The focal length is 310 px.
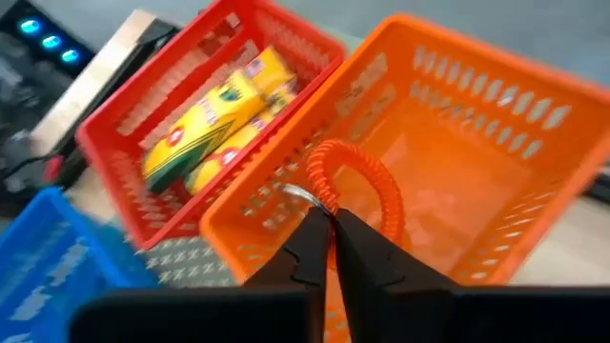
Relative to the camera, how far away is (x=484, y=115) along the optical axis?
0.17 m

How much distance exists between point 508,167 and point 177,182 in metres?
0.20

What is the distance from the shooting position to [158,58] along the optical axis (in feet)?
0.70

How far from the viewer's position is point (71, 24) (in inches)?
94.70

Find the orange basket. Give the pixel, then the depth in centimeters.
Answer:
[457, 163], 18.0 centimeters

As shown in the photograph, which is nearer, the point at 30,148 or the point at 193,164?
the point at 193,164

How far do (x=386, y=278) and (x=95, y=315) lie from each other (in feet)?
0.16

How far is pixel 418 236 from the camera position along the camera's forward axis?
170 millimetres

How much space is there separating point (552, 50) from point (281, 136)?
1498 millimetres

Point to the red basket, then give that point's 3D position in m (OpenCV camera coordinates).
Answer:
[143,143], at (-0.122, -0.019, 0.235)

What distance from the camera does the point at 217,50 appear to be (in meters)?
0.23

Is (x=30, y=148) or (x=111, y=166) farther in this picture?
(x=30, y=148)

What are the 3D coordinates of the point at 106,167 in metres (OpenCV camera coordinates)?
(-0.124, -0.001, 0.193)

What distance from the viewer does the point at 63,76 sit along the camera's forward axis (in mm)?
2047

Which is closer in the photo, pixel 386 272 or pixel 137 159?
pixel 386 272

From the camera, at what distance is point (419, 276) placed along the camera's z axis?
0.06 m

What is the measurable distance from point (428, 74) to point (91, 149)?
21.4 centimetres

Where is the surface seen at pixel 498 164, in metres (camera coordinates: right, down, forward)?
(0.108, -0.003, 0.171)

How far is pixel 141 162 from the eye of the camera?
0.22m
